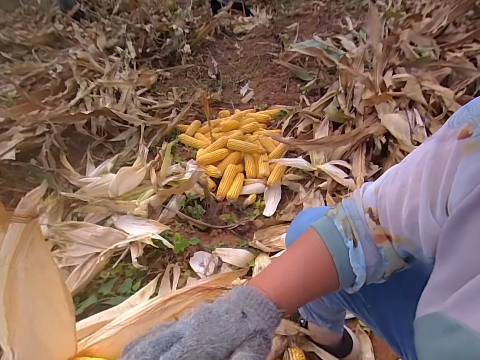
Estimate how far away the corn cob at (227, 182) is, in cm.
126.1
